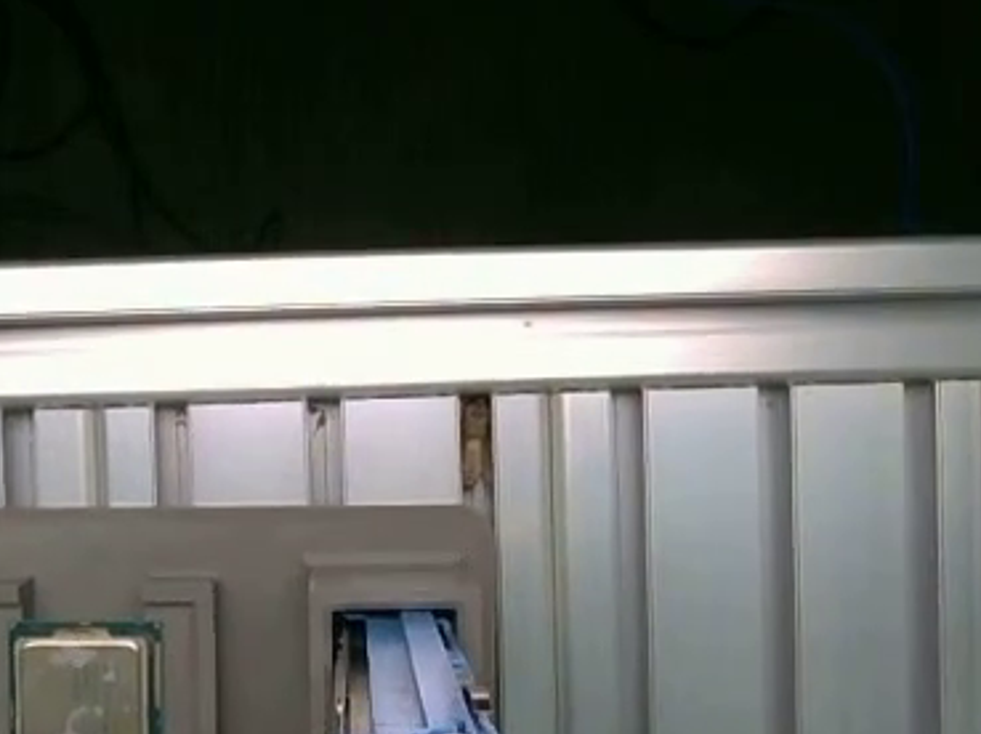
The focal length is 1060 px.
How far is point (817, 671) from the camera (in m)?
0.281
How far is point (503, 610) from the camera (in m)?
0.278
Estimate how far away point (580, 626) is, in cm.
27.9
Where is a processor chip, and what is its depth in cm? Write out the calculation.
Location: (86, 679)
Endpoints: (14, 698), (158, 698)
Span in the image = 158 - 14 = 144 px
Real span ≈ 3.5 cm
Depth = focal length · real span / span in the image = 1060 · 3.5 / 144 = 25.8 cm
